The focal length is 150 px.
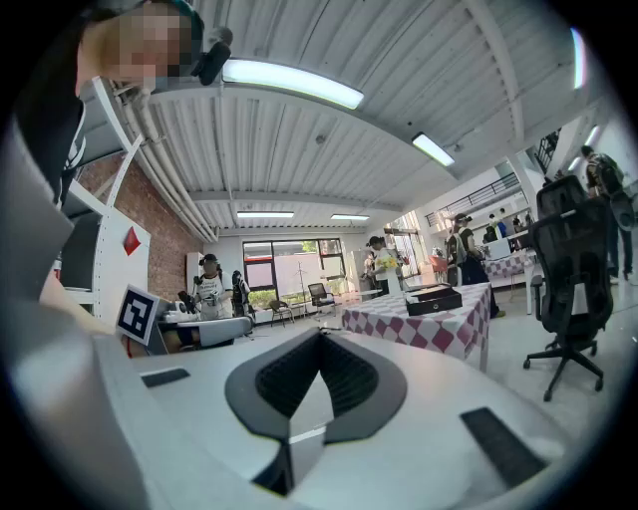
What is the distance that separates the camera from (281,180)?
2668mm

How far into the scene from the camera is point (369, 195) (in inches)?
146.03

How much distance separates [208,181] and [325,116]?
2221 mm

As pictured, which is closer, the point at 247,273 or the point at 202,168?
the point at 202,168

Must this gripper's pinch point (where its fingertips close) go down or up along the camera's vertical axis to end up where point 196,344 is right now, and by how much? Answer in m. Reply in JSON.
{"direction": "down", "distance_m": 0.070}

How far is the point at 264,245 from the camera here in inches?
192.50

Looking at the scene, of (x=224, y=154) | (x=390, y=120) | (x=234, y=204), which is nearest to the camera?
(x=390, y=120)

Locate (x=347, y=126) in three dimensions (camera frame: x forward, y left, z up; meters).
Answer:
(1.690, -0.385, 1.730)

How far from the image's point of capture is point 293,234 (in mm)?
5162

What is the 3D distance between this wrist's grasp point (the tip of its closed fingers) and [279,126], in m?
2.260

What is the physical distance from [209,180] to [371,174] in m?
3.117

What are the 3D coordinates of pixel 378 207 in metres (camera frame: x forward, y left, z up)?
(4.072, -1.695, 1.279)

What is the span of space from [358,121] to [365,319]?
2.064m

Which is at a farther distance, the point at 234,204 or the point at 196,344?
the point at 234,204

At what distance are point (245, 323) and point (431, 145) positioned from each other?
2.767 m

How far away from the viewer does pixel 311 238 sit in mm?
5363

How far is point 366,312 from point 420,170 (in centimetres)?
342.0

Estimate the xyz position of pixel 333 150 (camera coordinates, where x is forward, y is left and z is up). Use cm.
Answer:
(213.7, -22.6, 161.9)

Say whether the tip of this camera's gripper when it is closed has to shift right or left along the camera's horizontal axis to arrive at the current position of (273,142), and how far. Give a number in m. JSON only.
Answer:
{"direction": "left", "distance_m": 0.636}

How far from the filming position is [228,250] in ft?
14.054

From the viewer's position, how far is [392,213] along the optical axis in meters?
4.846

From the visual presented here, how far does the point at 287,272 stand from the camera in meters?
4.916

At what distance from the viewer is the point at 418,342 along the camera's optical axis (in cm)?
51.0

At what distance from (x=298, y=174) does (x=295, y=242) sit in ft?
9.423

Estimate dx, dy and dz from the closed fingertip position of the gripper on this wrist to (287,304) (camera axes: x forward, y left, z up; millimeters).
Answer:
(4092, 914, -1468)

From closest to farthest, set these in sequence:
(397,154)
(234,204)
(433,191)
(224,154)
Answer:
(224,154), (397,154), (234,204), (433,191)
